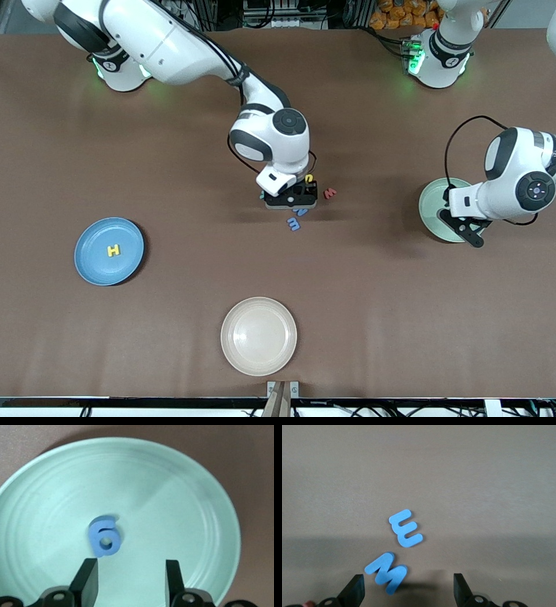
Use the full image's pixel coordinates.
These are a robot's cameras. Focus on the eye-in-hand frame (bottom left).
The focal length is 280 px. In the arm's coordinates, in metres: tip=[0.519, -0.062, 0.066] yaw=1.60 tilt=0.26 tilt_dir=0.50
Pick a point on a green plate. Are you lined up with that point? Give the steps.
Green plate: at (190, 496)
Spot straight below the gripper: (125, 527)
Error right in the picture ≈ 0.052 m
Error up in the picture ≈ 0.025 m
Picture right, in the arm's axes = (cos(yaw), sin(yaw)) = (cos(1.60), sin(1.60)) = (-0.029, 1.000)
Picture up, in the arm's axes = (-sin(yaw), cos(yaw)) = (-1.000, -0.029)
Move = error right * picture right + error up * picture up = 0.052 * (-0.029, 1.000) + 0.025 * (-1.000, -0.029) = (-0.027, 0.051) m
Target = tip + move = (0.519, -0.062) + (-0.027, 0.051) = (0.492, -0.011) m
Length of the move = sqrt((-0.027)^2 + 0.051^2) = 0.058 m
Lined up (within 0.02 m)? 0.058 >= 0.02, so no
